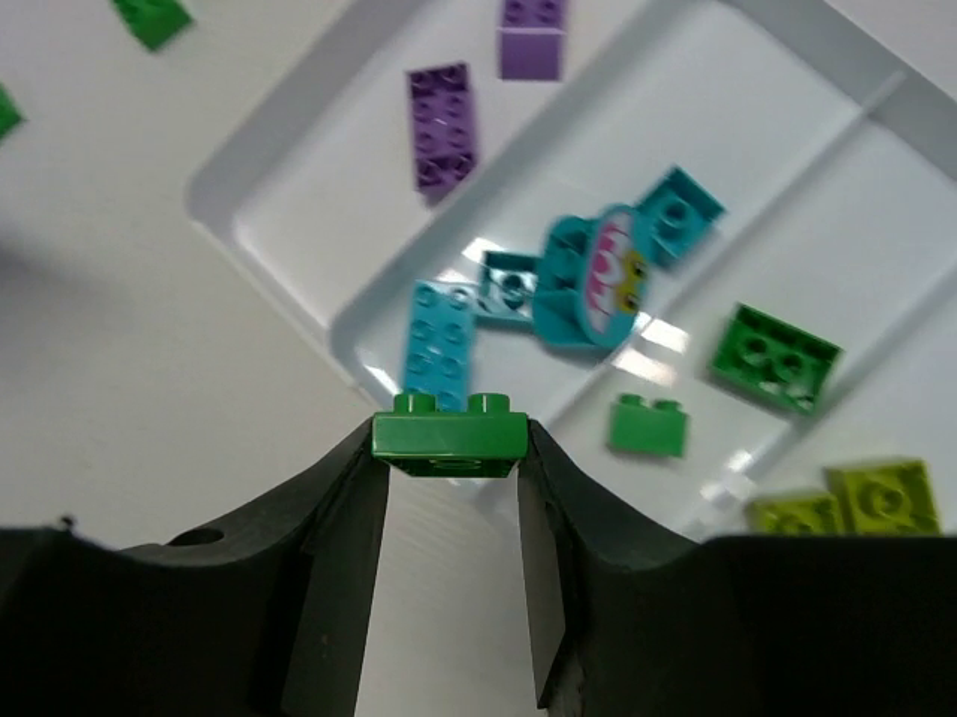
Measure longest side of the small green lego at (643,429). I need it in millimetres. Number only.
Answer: 32
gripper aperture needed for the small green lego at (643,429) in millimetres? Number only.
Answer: 21
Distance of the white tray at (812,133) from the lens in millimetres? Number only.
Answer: 277
